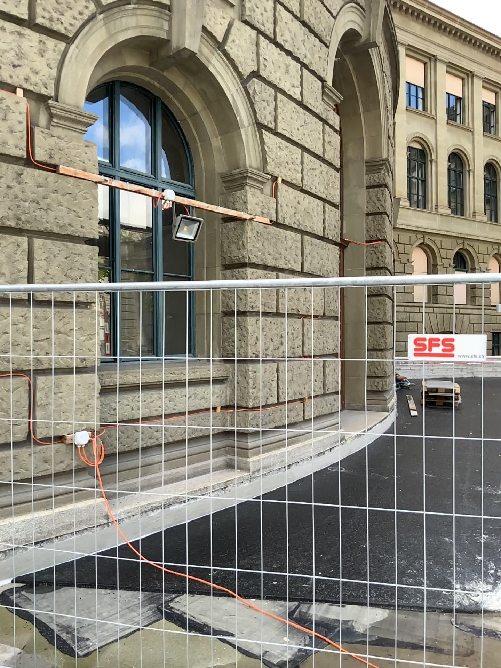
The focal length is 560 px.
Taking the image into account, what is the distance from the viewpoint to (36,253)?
13.3 feet

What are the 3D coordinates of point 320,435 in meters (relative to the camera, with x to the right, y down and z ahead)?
(0.28, 0.42, 2.25)

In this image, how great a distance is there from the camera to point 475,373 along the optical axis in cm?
206

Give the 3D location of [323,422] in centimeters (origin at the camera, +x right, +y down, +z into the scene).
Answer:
(30, 38, 231)

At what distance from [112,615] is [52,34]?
4.11m

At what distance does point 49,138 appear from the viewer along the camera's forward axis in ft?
13.6

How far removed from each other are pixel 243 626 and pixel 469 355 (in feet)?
7.11

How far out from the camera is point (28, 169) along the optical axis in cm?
399

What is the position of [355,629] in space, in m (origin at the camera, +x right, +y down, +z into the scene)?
(0.60, 1.71, 3.20)

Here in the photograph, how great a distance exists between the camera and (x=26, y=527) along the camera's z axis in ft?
12.9

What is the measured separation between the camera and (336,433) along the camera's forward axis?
225 cm

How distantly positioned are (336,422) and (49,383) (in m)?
2.54

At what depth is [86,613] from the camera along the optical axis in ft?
11.1

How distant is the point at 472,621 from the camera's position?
307 cm

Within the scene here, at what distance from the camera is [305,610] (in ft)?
10.7
